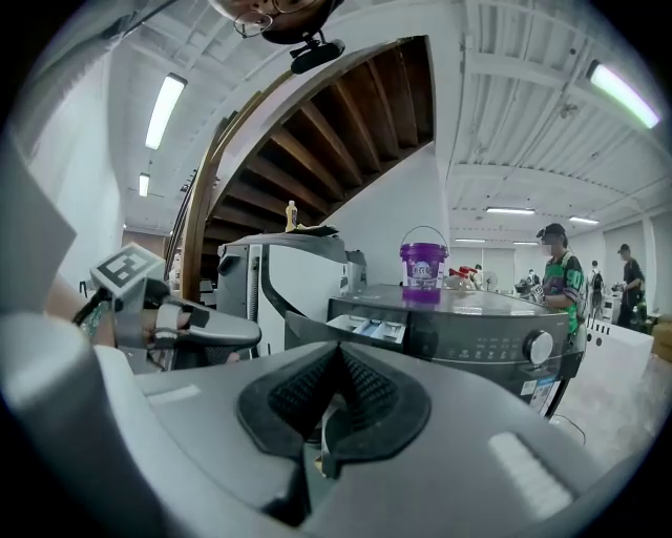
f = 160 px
Input: Which is closest to the camera between the spot at pixel (217, 224) and the purple bucket located at (422, 266)?
Output: The purple bucket located at (422, 266).
Input: Which is closest to the camera between the spot at pixel (473, 177) and the spot at pixel (215, 249)?
Output: The spot at pixel (215, 249).
Input: Which is closest to the camera between the spot at pixel (343, 124) and the spot at pixel (454, 180)?
Output: The spot at pixel (343, 124).
Input: Which is closest to the camera between the spot at pixel (239, 313) and the spot at pixel (376, 376)?
Output: The spot at pixel (376, 376).
Input: Could you work out the distance between the purple bucket located at (422, 266) and the spot at pixel (239, 313)? [metres]
Output: 0.777m.
